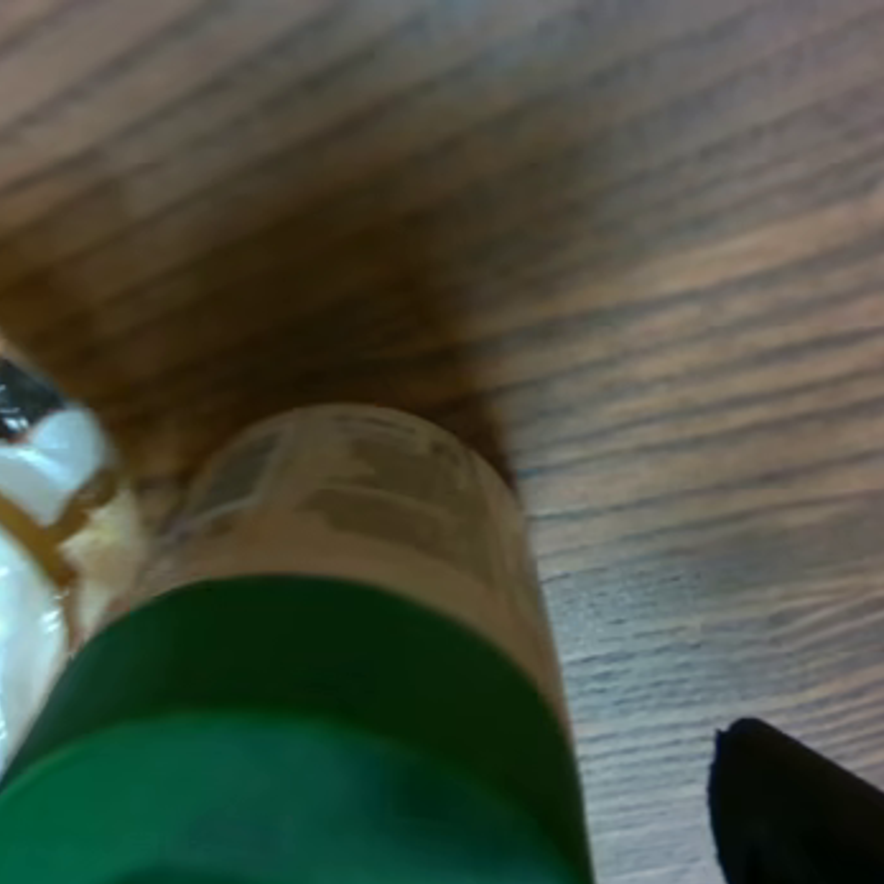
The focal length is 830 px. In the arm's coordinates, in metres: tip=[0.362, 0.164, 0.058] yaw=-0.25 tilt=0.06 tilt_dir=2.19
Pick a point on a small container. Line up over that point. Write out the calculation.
Small container: pixel (299, 752)
Going straight down, the gripper lands at: (385, 511)
Gap right in the picture ≈ -0.004 m
Gap up in the picture ≈ 0.020 m (as if seen from straight overhead; perspective puts the point's pixel below the landing spot)
Picture right, in the arm's axes = (cos(yaw), sin(yaw)) = (cos(-0.25), sin(-0.25)) = (0.969, -0.247)
Picture up, in the arm's axes = (-sin(yaw), cos(yaw)) = (0.247, 0.969)
Move = gap right · picture right + gap up · picture up = -0.004 · (0.969, -0.247) + 0.020 · (0.247, 0.969) = (0.001, 0.020) m
New position = tip + move = (0.362, 0.164) + (0.001, 0.020) = (0.363, 0.184) m
Distance to move = √(0.001² + 0.020²) = 0.02002 m
Lined up already (within 0.02 m)? 0.02002 ≥ 0.02, so no
